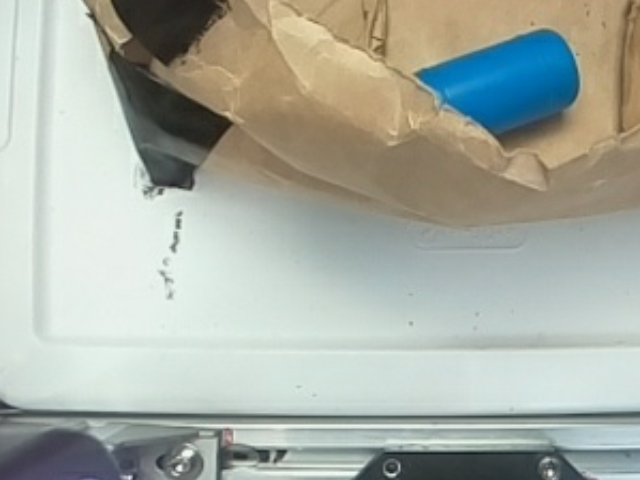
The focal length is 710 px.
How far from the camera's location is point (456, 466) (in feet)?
0.860

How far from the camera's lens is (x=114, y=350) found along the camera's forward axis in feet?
0.966

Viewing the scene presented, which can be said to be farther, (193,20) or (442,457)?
(442,457)

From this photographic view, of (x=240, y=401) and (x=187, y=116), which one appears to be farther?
(x=240, y=401)

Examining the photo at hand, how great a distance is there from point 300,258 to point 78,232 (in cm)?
9.4

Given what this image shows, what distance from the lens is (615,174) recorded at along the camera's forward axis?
16.2 centimetres

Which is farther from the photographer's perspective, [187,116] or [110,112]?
[110,112]

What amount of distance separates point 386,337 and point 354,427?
0.038 metres

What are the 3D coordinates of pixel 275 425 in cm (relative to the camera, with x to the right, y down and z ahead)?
(-1.8, 7.4, 28.5)

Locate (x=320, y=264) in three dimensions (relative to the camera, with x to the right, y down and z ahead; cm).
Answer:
(0.0, 1.0, 28.9)

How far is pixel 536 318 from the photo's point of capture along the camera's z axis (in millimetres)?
278

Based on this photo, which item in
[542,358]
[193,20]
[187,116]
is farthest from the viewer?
[542,358]

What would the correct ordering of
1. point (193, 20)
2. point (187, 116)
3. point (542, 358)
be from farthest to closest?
1. point (542, 358)
2. point (187, 116)
3. point (193, 20)

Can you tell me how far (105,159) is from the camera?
301mm

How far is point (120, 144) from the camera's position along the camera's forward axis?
0.987 ft

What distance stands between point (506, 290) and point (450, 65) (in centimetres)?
9.2

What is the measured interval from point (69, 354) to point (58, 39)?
0.134 metres

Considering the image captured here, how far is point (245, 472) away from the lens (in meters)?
0.284

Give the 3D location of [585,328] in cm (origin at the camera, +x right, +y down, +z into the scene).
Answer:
(10.6, 3.6, 27.6)

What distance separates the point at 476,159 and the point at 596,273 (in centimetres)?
14.8

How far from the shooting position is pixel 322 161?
0.627ft

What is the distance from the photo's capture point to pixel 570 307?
27.7 centimetres

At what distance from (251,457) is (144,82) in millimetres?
152
